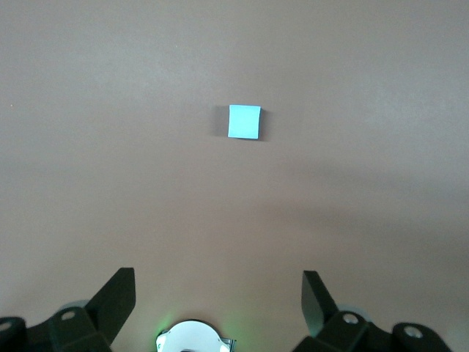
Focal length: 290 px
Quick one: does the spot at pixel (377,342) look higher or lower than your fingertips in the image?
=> lower
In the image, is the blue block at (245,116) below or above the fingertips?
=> above
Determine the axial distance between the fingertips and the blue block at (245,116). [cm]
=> 39.5 centimetres
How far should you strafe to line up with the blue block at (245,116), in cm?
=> 2.6 centimetres to the right
